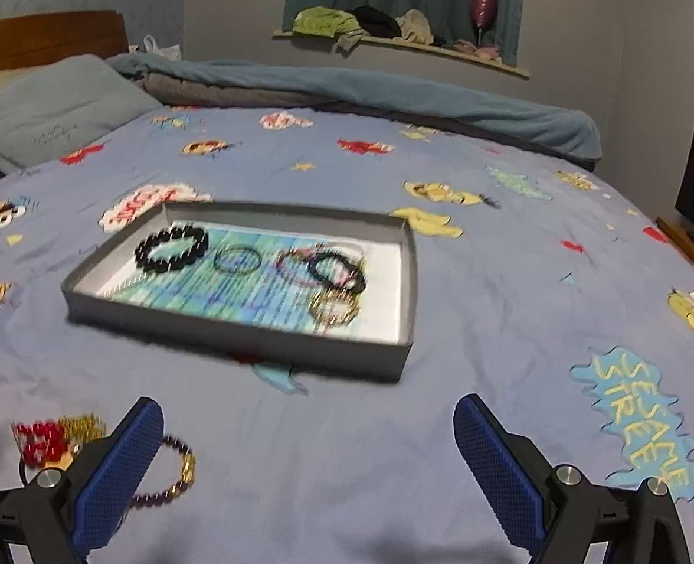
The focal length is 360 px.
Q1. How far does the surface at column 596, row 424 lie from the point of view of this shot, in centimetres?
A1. approx. 20.9 cm

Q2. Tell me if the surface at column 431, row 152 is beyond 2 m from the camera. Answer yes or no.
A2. no

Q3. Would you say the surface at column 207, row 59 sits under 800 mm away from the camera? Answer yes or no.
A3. no

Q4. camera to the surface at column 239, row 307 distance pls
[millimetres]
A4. approx. 292 mm

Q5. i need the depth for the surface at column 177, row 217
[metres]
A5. approx. 0.403 m

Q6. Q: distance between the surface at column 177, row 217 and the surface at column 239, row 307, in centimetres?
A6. approx. 19.0 cm

